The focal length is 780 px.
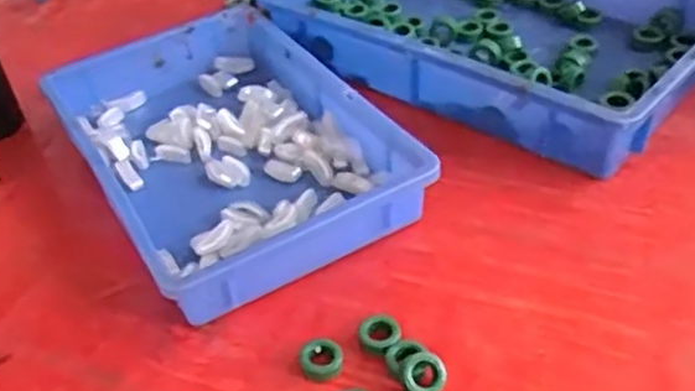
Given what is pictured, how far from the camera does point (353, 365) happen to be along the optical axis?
1.798 feet

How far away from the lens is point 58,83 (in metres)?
0.772

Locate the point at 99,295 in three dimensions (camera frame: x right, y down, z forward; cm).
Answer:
(-20.3, 8.2, 62.5)

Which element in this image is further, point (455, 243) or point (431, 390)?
point (455, 243)

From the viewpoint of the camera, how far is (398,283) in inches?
24.39

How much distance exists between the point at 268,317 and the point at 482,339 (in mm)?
163

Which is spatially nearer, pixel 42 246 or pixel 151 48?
pixel 42 246

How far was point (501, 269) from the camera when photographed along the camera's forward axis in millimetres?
624

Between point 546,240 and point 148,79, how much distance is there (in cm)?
45.0

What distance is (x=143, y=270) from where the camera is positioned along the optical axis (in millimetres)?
635

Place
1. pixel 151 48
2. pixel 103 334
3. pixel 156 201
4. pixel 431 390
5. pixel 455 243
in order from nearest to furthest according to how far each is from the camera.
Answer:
pixel 431 390 → pixel 103 334 → pixel 455 243 → pixel 156 201 → pixel 151 48

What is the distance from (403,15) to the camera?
34.71 inches

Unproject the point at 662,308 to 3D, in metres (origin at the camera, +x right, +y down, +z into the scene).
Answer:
(0.229, 0.083, 0.577)

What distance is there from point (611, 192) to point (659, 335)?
6.16 inches

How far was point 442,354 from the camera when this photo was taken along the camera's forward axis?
561 mm

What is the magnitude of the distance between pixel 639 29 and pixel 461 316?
425mm

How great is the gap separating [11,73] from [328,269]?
517 millimetres

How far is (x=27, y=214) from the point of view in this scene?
0.737 meters

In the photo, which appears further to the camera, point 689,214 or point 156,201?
point 156,201

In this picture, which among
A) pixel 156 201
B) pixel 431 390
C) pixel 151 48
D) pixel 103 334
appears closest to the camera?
pixel 431 390

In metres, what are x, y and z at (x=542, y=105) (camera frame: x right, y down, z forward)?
(0.164, -0.075, 0.672)

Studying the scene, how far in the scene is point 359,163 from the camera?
2.304 ft

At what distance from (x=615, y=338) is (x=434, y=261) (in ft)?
0.487
